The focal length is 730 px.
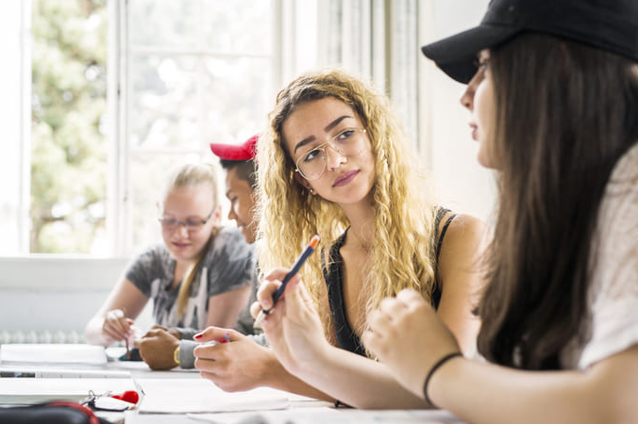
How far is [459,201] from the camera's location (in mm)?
2430

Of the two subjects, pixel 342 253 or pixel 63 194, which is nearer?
pixel 342 253

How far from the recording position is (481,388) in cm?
76

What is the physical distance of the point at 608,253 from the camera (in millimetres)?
718

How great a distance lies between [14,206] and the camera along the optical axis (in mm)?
3406

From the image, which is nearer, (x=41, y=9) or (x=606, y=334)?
(x=606, y=334)

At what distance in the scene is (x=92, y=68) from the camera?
8091 millimetres

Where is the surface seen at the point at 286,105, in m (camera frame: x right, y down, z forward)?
(-0.08, -0.25, 1.68)

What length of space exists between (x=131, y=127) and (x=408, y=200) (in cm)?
209

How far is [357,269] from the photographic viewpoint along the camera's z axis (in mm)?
1646

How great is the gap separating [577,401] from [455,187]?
72.7 inches

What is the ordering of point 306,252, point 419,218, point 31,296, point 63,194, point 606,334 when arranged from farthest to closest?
point 63,194, point 31,296, point 419,218, point 306,252, point 606,334

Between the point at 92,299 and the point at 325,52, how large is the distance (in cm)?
145

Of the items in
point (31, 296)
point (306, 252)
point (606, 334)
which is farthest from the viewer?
point (31, 296)

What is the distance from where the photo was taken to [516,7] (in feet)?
2.71

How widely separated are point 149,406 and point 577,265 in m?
0.74

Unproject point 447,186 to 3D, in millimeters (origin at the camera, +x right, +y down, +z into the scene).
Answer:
(452, -91, 2545)

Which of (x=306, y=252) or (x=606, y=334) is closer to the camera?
(x=606, y=334)

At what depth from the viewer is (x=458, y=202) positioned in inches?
95.7

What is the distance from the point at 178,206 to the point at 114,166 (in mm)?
946

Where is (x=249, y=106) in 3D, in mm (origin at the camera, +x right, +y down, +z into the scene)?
(-330, -501, 3455)

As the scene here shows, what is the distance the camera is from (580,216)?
78 centimetres

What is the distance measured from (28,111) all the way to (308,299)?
2804 mm
